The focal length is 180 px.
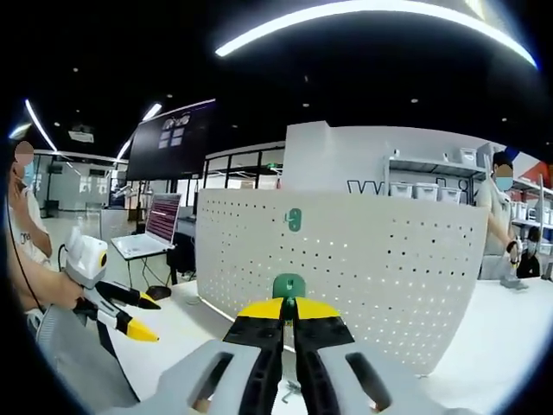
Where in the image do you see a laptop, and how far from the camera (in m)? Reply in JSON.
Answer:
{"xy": [150, 229], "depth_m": 0.787}

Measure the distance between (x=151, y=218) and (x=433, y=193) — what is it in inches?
101.15

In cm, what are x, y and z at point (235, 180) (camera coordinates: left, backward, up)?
(135.9, -464.1, 85.5)

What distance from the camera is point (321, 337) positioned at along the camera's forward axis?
6.2 cm

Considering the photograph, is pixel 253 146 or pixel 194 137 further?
pixel 253 146

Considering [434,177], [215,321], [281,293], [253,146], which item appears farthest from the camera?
[253,146]

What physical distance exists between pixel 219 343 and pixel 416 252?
0.30 metres

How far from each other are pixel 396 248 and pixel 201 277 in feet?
1.77

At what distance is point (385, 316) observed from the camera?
0.26m

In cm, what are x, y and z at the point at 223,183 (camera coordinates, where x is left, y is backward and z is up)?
(176.8, -482.7, 80.5)

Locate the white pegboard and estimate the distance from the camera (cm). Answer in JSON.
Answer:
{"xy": [346, 268], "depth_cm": 29.9}

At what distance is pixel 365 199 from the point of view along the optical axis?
0.29 metres

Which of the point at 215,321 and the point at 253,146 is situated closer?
the point at 215,321

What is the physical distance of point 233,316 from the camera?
17.43 inches

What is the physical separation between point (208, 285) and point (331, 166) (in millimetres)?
2700

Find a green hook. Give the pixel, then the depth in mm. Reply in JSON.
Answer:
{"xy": [289, 286], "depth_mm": 128}

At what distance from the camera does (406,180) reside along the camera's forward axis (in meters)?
2.25

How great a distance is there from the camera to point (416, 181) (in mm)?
2182

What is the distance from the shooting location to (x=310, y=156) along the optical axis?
2.88 metres

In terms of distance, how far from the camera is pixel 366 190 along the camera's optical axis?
2601mm
